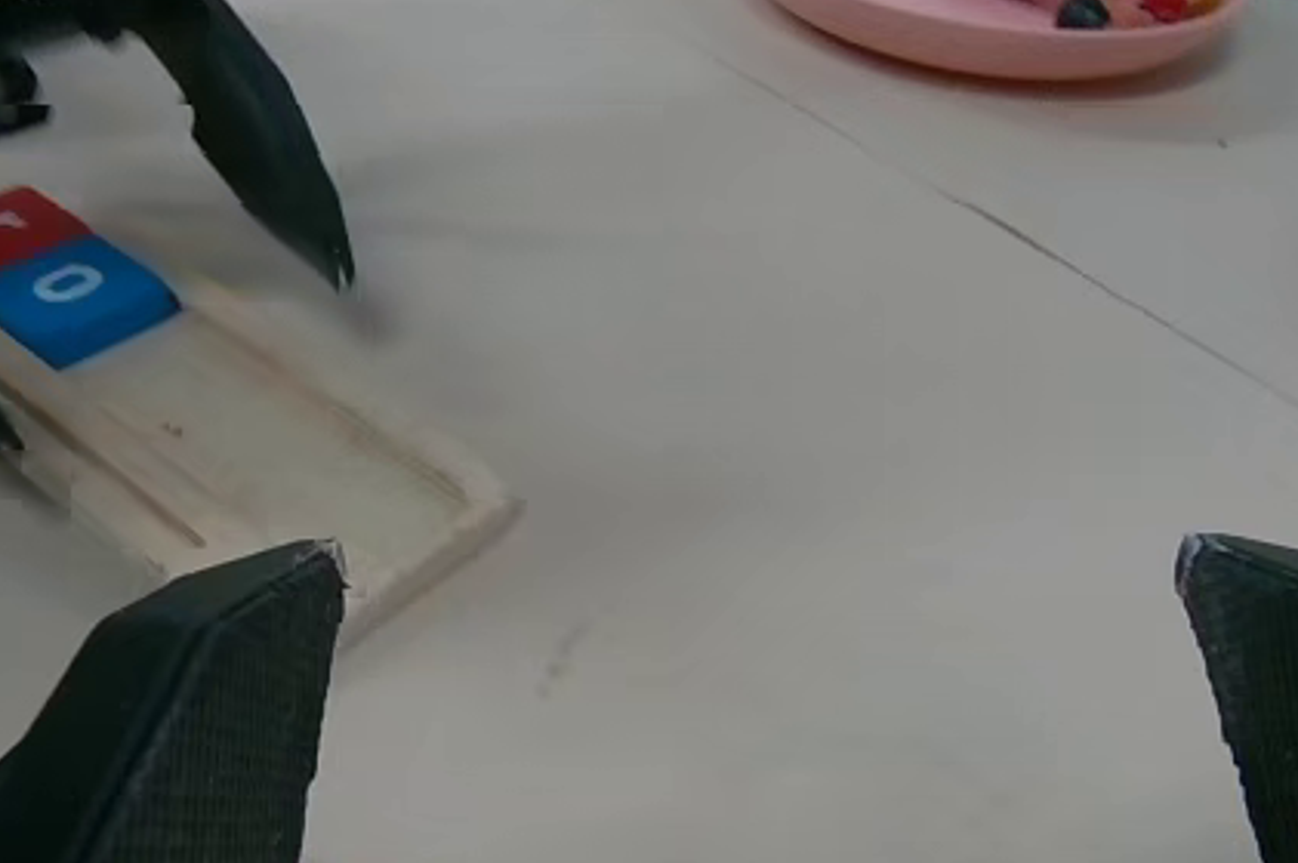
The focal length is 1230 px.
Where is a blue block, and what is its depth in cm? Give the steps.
Position in the image: (78, 297)
Edge pixels: (6, 330), (143, 267)
Span in pixels = √((143 − 6)² + (330 − 267)²) = 151 px
Actual span ≈ 3.1 cm
Depth = focal length × actual span / span in pixels = 1230 × 3.1 / 151 = 25.3 cm
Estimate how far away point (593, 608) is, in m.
0.21
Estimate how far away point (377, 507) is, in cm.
22.8
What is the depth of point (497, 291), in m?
0.28
